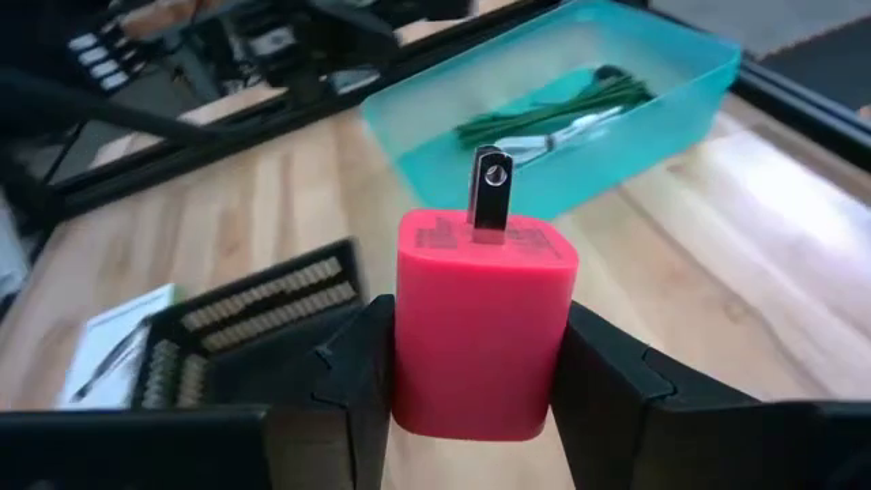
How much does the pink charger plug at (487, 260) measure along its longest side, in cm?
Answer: End to end, the pink charger plug at (487, 260) spans about 6cm.
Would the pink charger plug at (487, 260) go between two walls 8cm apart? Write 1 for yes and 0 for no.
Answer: 1
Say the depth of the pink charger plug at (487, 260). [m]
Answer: The estimated depth of the pink charger plug at (487, 260) from the camera is 0.08m.
